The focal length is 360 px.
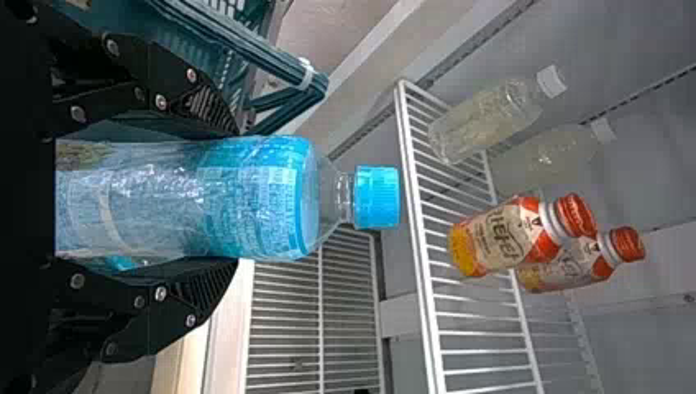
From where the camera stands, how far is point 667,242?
471mm

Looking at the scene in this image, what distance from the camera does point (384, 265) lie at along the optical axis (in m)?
0.928

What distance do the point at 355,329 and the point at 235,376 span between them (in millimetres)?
338

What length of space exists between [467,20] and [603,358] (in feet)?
1.615

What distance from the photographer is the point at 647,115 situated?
529mm

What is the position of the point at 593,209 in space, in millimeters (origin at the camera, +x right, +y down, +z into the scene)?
(380, 22, 560)

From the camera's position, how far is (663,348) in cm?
45.4

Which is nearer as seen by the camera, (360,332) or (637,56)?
(637,56)

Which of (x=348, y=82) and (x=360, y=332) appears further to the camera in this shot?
(x=360, y=332)

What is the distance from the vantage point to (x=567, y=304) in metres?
0.533

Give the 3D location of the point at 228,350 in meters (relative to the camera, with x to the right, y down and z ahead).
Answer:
(-0.206, 0.257, 0.587)

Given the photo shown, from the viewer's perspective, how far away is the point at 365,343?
2.811ft

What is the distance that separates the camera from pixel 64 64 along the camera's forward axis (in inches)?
4.23

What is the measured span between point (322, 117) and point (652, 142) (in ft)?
1.589

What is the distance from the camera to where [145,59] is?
0.125m

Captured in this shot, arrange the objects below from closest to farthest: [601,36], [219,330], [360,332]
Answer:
[601,36] → [219,330] → [360,332]

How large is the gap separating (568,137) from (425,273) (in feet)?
0.880

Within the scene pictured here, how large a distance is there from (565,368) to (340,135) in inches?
18.42

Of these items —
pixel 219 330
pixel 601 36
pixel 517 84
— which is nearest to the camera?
pixel 517 84

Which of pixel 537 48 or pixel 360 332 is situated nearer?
pixel 537 48

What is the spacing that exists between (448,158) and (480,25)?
153 mm

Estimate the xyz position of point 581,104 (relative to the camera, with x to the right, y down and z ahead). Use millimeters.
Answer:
(344, -138, 533)

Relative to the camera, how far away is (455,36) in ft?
1.334
